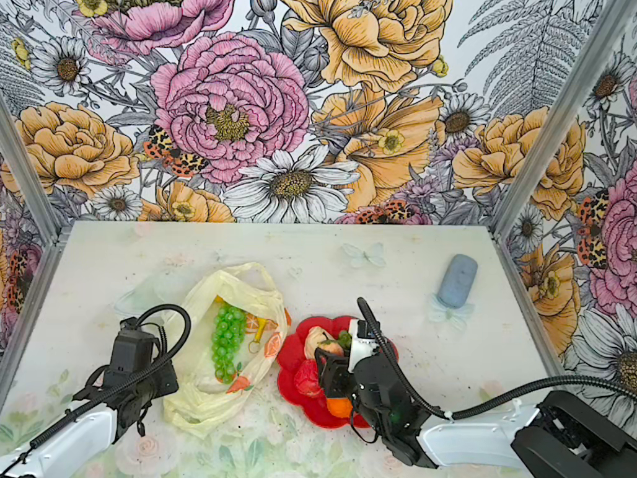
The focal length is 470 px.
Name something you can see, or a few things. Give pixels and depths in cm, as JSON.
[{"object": "grey fabric glasses case", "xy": [455, 287], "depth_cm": 108.7}]
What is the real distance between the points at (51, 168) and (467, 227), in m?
1.080
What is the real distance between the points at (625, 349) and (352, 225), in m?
0.648
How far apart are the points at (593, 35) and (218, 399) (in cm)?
98.7
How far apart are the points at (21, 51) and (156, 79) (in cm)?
25.9
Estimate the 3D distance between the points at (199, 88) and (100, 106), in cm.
21.7
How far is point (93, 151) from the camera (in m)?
1.105
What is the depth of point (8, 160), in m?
1.062
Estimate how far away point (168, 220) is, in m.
1.262
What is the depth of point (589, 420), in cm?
48.8
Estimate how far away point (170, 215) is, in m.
1.258
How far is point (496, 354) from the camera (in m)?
1.006
